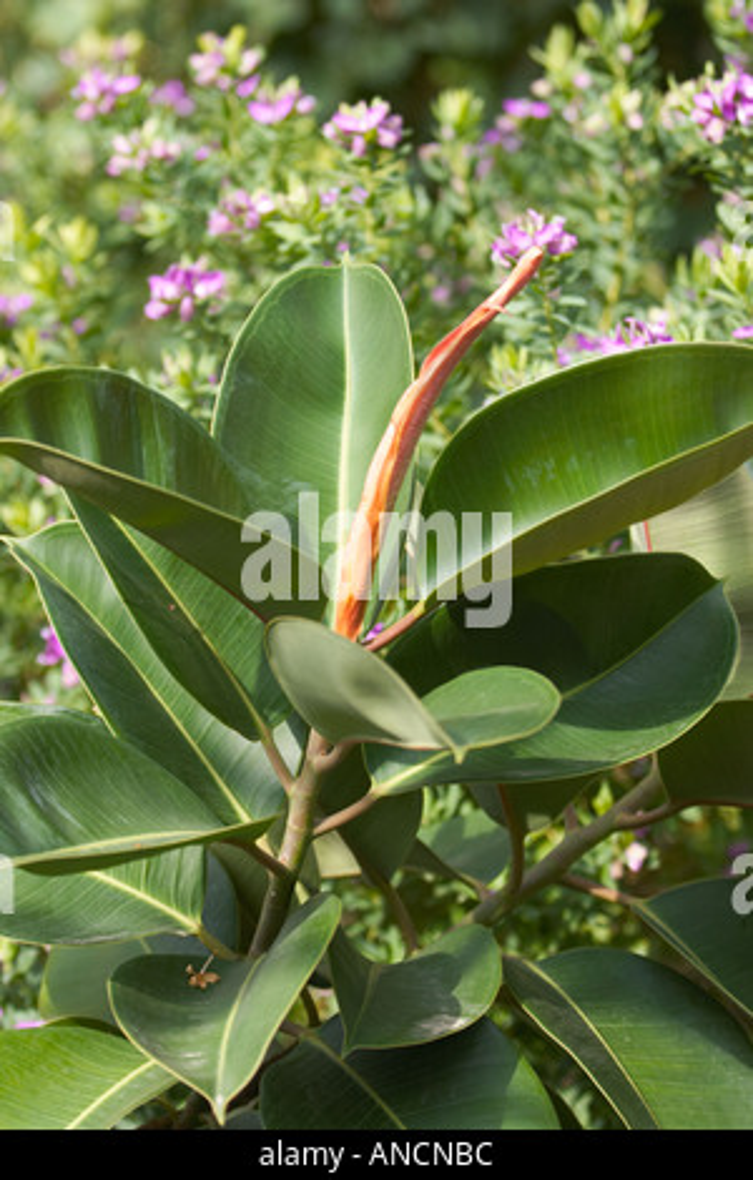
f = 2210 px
From the camera, how far is the red leaf sheath? -> Around 0.869 m
What's the range from the camera to the glossy green leaf at [591, 656]? -> Around 0.915 m
Measure how far the shaded leaf at [407, 1085] and the red leaf sheath at [405, 445] are from each other. -> Around 0.261 m
Is the distance from the camera to the shaded leaf at [407, 1085] greater than the distance to the purple flower at [618, 340]? Answer yes or no. -> No
Less than 0.5 m between the lens and the plant stem at [292, 844]? Answer yes or no. -> No
Is the gap between the camera and point [724, 164] smaller than 0.77 m? Answer yes or no. -> No
